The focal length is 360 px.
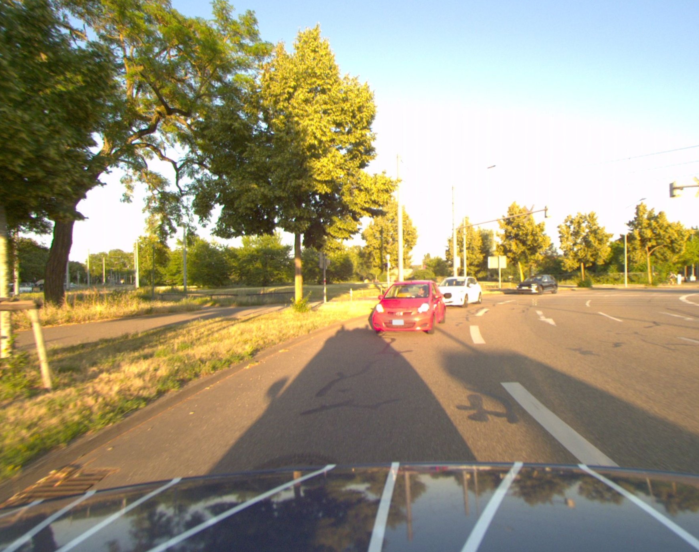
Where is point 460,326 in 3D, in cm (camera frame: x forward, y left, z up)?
(1193, -383, -170)

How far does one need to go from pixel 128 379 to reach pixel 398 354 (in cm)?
495

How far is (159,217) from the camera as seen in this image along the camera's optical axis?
19.0 meters

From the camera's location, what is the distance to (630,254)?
40.7 meters

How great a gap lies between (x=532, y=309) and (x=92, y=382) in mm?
15812

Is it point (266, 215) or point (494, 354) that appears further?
point (266, 215)

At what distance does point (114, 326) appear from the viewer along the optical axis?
541 inches

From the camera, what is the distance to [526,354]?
7225mm

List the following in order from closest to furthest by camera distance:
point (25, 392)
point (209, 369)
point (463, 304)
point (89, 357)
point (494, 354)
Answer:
point (25, 392) < point (209, 369) < point (494, 354) < point (89, 357) < point (463, 304)

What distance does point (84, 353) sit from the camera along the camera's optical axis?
9.09 m

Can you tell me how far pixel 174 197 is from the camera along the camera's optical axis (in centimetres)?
1871

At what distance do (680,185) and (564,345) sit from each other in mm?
17740

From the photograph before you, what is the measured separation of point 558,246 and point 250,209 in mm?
47348

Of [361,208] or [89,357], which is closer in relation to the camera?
[89,357]

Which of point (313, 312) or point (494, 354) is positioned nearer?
point (494, 354)

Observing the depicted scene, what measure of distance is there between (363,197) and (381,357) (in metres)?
8.26

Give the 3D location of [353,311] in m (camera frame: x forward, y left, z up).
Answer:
(16.77, -0.30, -1.64)

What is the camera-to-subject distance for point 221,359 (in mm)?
7531

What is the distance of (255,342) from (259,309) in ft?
36.7

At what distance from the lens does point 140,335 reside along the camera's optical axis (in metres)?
11.6

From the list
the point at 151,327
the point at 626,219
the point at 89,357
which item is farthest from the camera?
the point at 626,219

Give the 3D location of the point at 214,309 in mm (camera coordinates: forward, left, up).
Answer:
(20514, 6990, -1814)

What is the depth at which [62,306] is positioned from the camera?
16.7 meters
